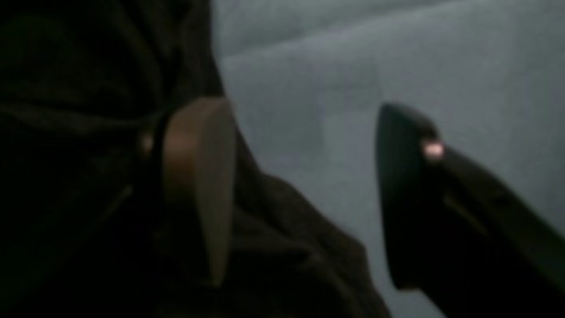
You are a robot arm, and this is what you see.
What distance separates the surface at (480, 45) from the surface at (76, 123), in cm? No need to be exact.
20 cm
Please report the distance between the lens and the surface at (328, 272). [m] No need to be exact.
0.18 m
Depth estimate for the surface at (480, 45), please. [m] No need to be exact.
0.22 m
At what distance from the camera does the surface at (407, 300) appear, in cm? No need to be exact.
20 cm
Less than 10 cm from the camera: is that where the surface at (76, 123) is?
No
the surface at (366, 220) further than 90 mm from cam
Yes
